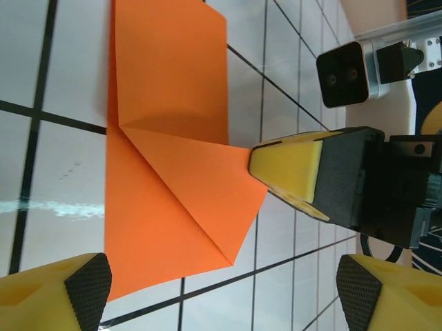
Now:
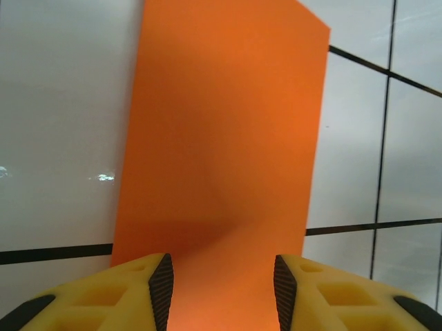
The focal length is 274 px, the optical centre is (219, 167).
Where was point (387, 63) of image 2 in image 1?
[262, 69]
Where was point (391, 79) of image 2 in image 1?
[264, 80]
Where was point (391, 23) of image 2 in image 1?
[264, 46]
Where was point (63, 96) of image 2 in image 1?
[92, 28]
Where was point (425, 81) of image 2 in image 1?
[282, 87]
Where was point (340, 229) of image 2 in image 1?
hidden
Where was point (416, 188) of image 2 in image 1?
hidden
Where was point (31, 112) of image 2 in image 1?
[74, 31]
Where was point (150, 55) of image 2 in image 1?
[139, 20]
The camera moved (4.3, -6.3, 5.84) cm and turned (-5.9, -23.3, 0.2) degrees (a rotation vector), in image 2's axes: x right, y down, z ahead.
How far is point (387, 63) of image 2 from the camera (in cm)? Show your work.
Match in image 1: (262, 69)
Lens distortion: small
With the camera's turn undone = (262, 69) rotated by (5.9, 23.3, -0.2) degrees = (397, 15)
Parallax in y = 15 - 63 = -48 px
Pixels from centre = 15 - 167 = -152 px
Depth = (focal length * move down - pixels from centre * move ahead) / parallax = (274 * (-6.3) - (-152) * 5.84) / (-48) = (-1726.2 - (-887.68)) / (-48) = -838.52 / (-48) = 17.5 cm
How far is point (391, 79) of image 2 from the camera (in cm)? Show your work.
Match in image 1: (264, 80)
Lens distortion: small
With the camera's turn undone = (264, 80) rotated by (5.9, 23.3, -0.2) degrees = (399, 28)
Parallax in y = 28 - 79 = -51 px
Pixels from centre = 28 - 167 = -139 px
Depth = (focal length * move down - pixels from centre * move ahead) / parallax = (274 * (-6.3) - (-139) * 5.84) / (-51) = (-1726.2 - (-811.76)) / (-51) = -914.44 / (-51) = 17.9 cm
